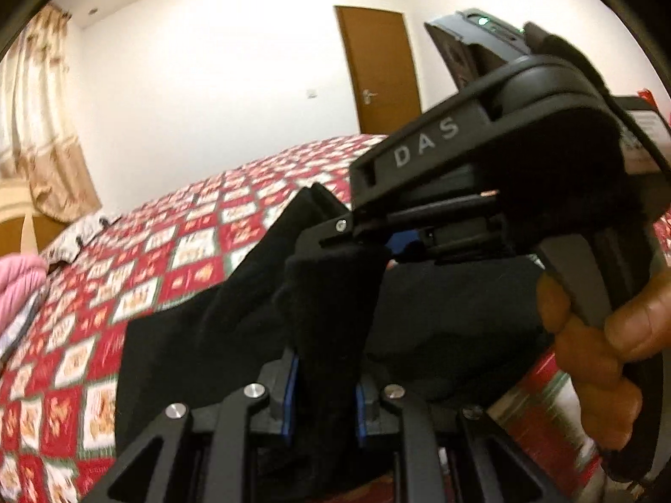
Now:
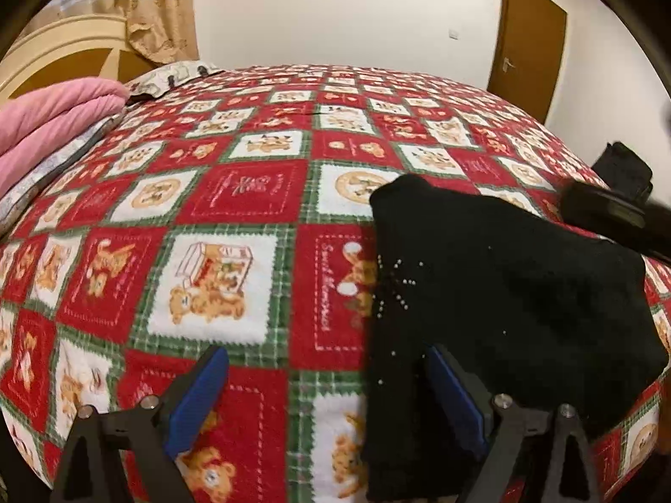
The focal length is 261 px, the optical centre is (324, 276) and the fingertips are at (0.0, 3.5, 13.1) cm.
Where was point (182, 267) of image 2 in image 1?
[93, 408]
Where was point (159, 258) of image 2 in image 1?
[82, 405]
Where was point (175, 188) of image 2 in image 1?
[85, 355]
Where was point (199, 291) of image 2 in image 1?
[101, 420]
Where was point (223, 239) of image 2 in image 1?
[109, 385]
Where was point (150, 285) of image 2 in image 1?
[80, 421]
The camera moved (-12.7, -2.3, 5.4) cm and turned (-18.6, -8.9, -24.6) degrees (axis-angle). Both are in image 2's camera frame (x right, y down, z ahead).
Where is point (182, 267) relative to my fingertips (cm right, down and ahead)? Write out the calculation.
Same point in image 1: (93, 408)
Lens distortion: too large to triangulate
Depth ≈ 14.6 cm
Right of the camera ≈ -8.9 cm
Down from the camera ≈ -0.6 cm
From the fingertips = (right, down, depth) − fingertips = (-8.9, -0.6, 14.6) − (0.0, 3.5, 13.1) = (-8.9, -4.1, 1.5) cm
Is that point where the fingertips would close? no
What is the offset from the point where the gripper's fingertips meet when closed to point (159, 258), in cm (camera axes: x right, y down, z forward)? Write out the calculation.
Same point in image 1: (82, 405)
Lens distortion: too large to triangulate
Depth ≈ 15.0 cm
Right of the camera ≈ -11.1 cm
Down from the camera ≈ -1.2 cm
From the fingertips = (right, down, depth) − fingertips = (-11.1, -1.2, 15.0) − (0.0, 3.5, 13.1) = (-11.1, -4.7, 1.9) cm
Is that point where the fingertips would close? no
